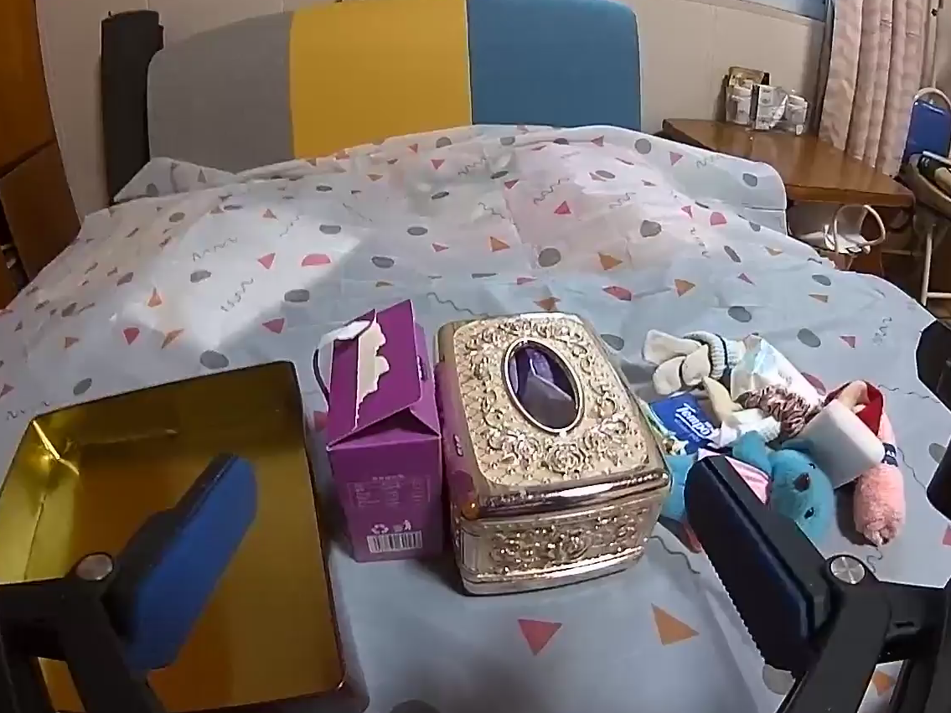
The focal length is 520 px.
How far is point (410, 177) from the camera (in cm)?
94.4
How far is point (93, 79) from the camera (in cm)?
111.5
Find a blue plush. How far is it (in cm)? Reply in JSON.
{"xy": [801, 488], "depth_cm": 27.3}
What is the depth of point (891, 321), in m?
0.522
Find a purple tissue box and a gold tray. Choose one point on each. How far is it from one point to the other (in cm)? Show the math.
Purple tissue box: at (382, 446), depth ≈ 25.6 cm
Gold tray: at (266, 651), depth ≈ 24.7 cm
Difference across the image ≈ 16.2 cm
Depth difference = 25.6 − 24.7 = 0.9 cm
Straight-line distance = √(difference across the image² + depth difference²) = √(16.2² + 0.9²) = 16.2 cm
